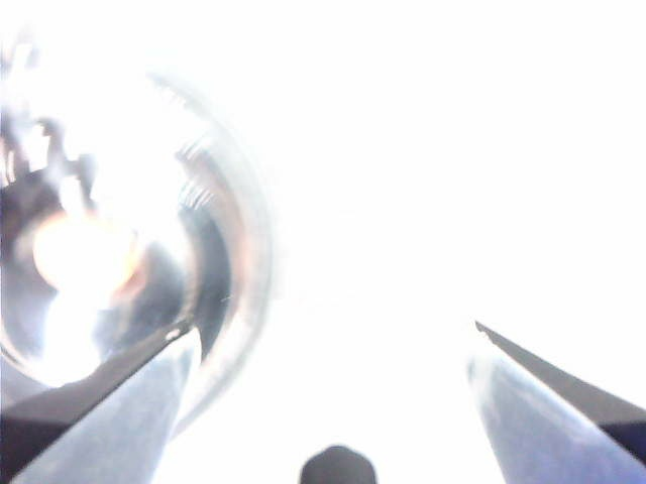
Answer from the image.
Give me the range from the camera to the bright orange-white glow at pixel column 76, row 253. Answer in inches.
Approximately 12.8 inches
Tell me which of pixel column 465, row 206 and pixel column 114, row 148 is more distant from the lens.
Pixel column 465, row 206
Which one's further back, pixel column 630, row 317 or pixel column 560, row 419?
Pixel column 630, row 317
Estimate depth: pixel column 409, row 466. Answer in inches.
Approximately 13.9 inches
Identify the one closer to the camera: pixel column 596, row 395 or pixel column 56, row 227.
Pixel column 596, row 395
